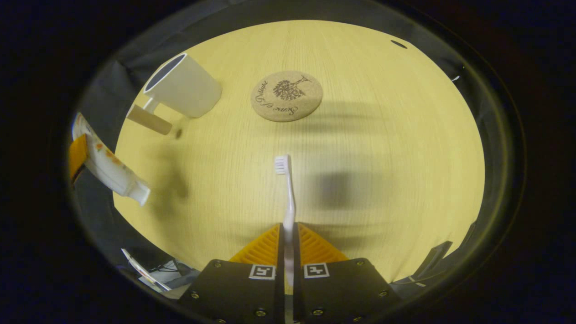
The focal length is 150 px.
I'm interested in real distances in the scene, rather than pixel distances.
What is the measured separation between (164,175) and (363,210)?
270 mm

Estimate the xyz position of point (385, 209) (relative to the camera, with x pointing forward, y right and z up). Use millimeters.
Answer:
(122, 100, -52)

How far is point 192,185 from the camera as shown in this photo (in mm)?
159

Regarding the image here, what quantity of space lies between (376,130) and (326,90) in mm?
79

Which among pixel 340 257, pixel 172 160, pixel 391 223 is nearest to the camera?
pixel 340 257

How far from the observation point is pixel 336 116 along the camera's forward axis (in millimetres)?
152

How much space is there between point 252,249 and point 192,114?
0.203 metres

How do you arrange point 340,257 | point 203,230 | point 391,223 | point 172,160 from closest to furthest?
point 340,257, point 391,223, point 203,230, point 172,160

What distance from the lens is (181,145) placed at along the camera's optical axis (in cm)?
17.7

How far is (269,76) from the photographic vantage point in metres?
0.177

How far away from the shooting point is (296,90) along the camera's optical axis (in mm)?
162

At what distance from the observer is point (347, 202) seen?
130 mm

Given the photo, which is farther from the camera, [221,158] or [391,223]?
[221,158]

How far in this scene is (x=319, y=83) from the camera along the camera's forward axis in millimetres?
164

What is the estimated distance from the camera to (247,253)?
86 mm

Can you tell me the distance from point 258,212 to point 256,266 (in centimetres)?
7.5

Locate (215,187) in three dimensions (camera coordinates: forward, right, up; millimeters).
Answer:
(153, -82, -31)

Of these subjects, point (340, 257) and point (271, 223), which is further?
point (271, 223)

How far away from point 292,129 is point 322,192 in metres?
0.079

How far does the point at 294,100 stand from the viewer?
158mm

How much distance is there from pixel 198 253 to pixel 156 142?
0.229 m

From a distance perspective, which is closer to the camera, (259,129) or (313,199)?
(313,199)

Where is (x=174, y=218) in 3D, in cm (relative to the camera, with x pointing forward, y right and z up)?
(15.5, -16.4, -8.6)
